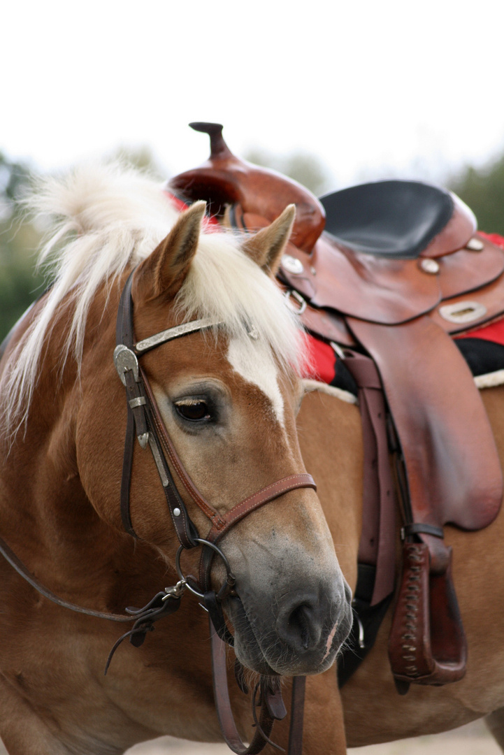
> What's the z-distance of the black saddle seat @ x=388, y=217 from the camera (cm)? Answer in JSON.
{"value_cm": 184.3}
